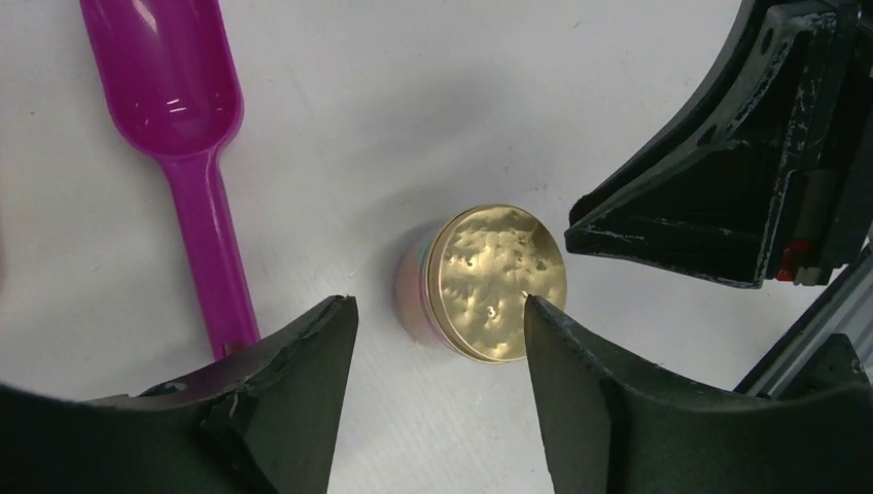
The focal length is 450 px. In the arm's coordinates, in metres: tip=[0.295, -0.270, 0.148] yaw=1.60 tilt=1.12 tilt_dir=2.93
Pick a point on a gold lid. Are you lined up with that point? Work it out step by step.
Gold lid: at (495, 256)
Spot straight below the gripper: (341, 320)
Gap right in the image ≈ 0.063 m
Gap up in the image ≈ 0.032 m
Image right, in the arm's axes = (cos(yaw), sin(yaw)) = (cos(1.60), sin(1.60)) = (-0.029, 1.000)
Image up, in the arm's axes = (-sin(yaw), cos(yaw)) = (-1.000, -0.029)
Move = gap right * image right + gap up * image up = 0.063 * (-0.029, 1.000) + 0.032 * (-1.000, -0.029) = (-0.034, 0.062) m
New position = tip + move = (0.295, -0.270) + (-0.034, 0.062) = (0.261, -0.208) m
Length of the move = sqrt((-0.034)^2 + 0.062^2) = 0.071 m
Lined up (within 0.02 m)? 0.071 >= 0.02, so no
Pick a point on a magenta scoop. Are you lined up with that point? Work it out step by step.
Magenta scoop: at (159, 40)
Spot straight below the gripper: (341, 320)
Gap right in the image ≈ -0.103 m
Gap up in the image ≈ 0.128 m
Image right, in the arm's axes = (cos(yaw), sin(yaw)) = (cos(1.60), sin(1.60)) = (-0.029, 1.000)
Image up, in the arm's axes = (-sin(yaw), cos(yaw)) = (-1.000, -0.029)
Move = gap right * image right + gap up * image up = -0.103 * (-0.029, 1.000) + 0.128 * (-1.000, -0.029) = (-0.125, -0.107) m
New position = tip + move = (0.295, -0.270) + (-0.125, -0.107) = (0.170, -0.377) m
Length of the move = sqrt((-0.125)^2 + (-0.107)^2) = 0.165 m
Lined up (within 0.02 m)? 0.165 >= 0.02, so no
